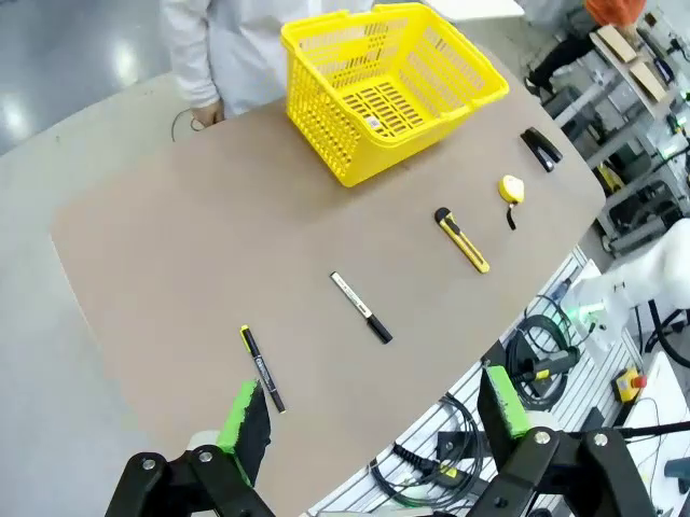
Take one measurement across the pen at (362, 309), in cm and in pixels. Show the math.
Real span ≈ 13.6 cm
Edges: (331, 274), (389, 340)
Span in the image = √((389 − 331)² + (340 − 274)²) = 88 px
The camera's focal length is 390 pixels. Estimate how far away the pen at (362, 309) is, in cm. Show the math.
Depth = focal length × real span / span in the image = 390 × 13.6 / 88 = 60.3 cm
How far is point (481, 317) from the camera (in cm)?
66.2
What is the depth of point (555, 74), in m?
2.768
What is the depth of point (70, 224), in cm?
50.4
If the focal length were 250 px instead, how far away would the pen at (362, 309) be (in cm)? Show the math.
Depth = focal length × real span / span in the image = 250 × 13.6 / 88 = 38.6 cm
